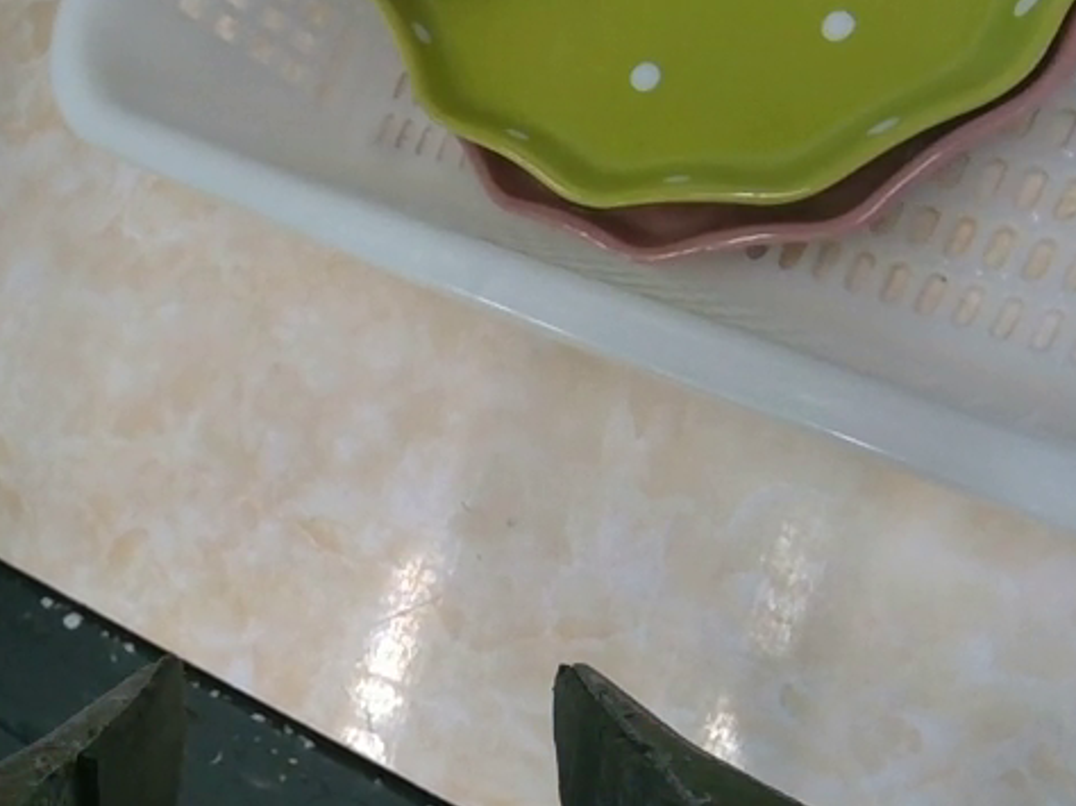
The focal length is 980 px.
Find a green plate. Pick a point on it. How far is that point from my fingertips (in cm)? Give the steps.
Where the fingertips would meet: at (367, 680), depth ≈ 14.9 cm
Green plate: at (657, 96), depth ≈ 27.0 cm
Ahead = object depth - fingertip depth = 27.0 - 14.9 = 12.1 cm
Right of the fingertips ≈ 7.7 cm
Down from the fingertips ≈ -14.4 cm
Total distance = sqrt(ahead^2 + right^2 + down^2) = sqrt(12.1^2 + 7.7^2 + (-14.4)^2) = 20.3 cm
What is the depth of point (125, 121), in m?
0.269
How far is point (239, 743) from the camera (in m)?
0.367
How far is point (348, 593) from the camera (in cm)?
34.9
